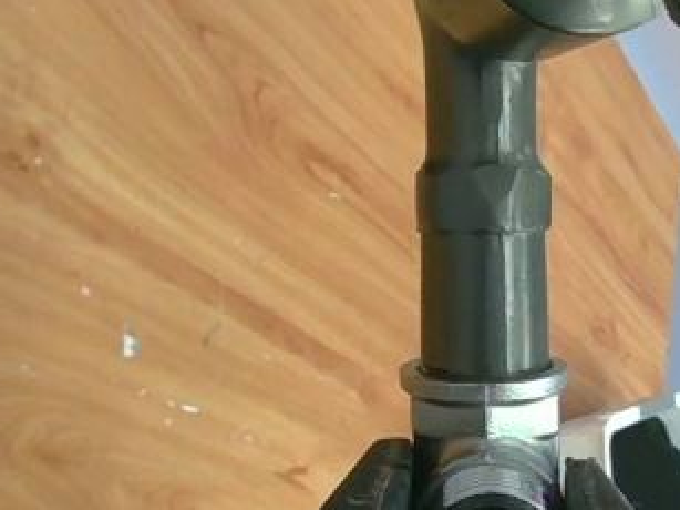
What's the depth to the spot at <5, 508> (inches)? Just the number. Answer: 13.9
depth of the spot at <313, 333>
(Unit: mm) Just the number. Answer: 496
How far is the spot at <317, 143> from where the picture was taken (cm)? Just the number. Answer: 51.6
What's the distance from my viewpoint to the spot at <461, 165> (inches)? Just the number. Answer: 5.2
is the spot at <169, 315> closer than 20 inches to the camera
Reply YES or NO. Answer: YES
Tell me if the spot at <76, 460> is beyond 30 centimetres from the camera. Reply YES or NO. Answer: YES
